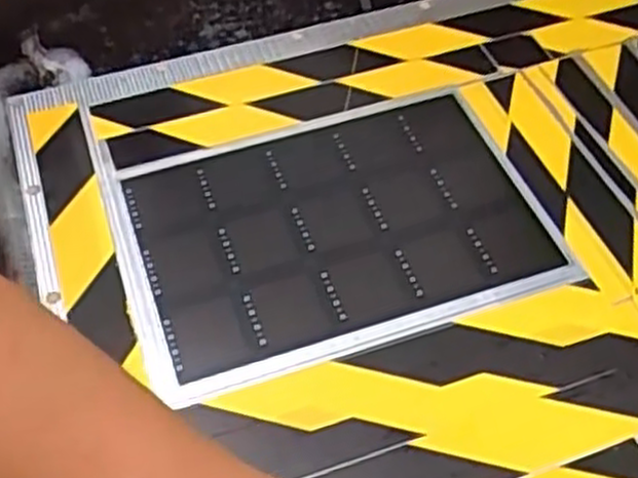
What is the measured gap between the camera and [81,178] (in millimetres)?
583

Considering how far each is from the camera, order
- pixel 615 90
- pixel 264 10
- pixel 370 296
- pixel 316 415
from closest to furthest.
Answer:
pixel 316 415 < pixel 370 296 < pixel 615 90 < pixel 264 10

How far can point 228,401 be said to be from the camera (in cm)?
47.1

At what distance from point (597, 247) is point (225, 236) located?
24.8 cm

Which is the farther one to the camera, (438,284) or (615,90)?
(615,90)

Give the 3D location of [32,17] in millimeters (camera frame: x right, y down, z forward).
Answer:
(-237, -183, 667)

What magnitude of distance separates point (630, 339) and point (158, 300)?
0.964 feet

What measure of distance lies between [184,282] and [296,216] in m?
0.090

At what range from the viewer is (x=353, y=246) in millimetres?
540

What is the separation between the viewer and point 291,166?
0.589m

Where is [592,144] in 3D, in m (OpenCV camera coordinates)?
(0.201, -0.070, 0.601)

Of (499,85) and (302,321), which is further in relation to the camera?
(499,85)

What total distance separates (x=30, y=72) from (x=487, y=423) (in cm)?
48.7

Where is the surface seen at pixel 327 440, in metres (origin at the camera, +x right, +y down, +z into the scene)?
(0.005, 0.114, 0.458)

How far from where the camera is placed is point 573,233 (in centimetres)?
54.9

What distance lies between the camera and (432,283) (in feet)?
1.717

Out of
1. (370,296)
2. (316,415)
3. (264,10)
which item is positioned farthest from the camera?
(264,10)

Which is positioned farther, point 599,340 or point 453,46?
point 453,46

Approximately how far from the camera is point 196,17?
893mm

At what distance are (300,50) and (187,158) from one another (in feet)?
0.490

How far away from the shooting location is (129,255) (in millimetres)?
537

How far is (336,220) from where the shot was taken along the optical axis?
21.88 inches

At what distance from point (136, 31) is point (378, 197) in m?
0.446
